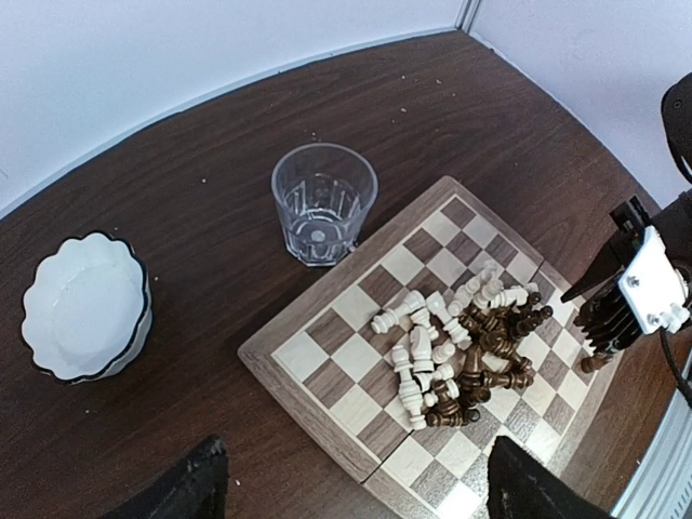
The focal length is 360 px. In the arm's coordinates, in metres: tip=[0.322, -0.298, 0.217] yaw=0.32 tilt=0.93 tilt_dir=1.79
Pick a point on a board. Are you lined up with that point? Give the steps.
Board: at (292, 394)
Where the gripper would land, going straight down: (326, 454)
Gap right in the image: about -0.027 m
Gap up in the image: about 0.046 m
Image right, in the arm's axes = (cos(yaw), sin(yaw)) = (cos(0.32), sin(0.32)) = (0.949, 0.315)
Image up, in the arm's axes = (-sin(yaw), cos(yaw)) = (-0.315, 0.949)
Move = gap right * image right + gap up * image up = -0.027 * (0.949, 0.315) + 0.046 * (-0.315, 0.949) = (-0.040, 0.035) m
Target = tip + move = (0.322, -0.298) + (-0.040, 0.035) = (0.282, -0.263) m
Length of the move = sqrt((-0.040)^2 + 0.035^2) = 0.053 m
Lined up (within 0.02 m)? 0.053 >= 0.02, so no
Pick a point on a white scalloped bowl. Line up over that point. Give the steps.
White scalloped bowl: at (83, 307)
Where the gripper would land, going straight down: (326, 454)
Gap right in the image: about -0.239 m
Gap up in the image: about 0.103 m
Image right, in the arm's axes = (cos(yaw), sin(yaw)) = (cos(0.32), sin(0.32)) = (0.949, 0.315)
Image up, in the arm's axes = (-sin(yaw), cos(yaw)) = (-0.315, 0.949)
Move = gap right * image right + gap up * image up = -0.239 * (0.949, 0.315) + 0.103 * (-0.315, 0.949) = (-0.259, 0.022) m
Target = tip + move = (0.322, -0.298) + (-0.259, 0.022) = (0.063, -0.276) m
Length of the move = sqrt((-0.259)^2 + 0.022^2) = 0.260 m
Lined up before the move (within 0.02 m)? 0.260 >= 0.02, so no
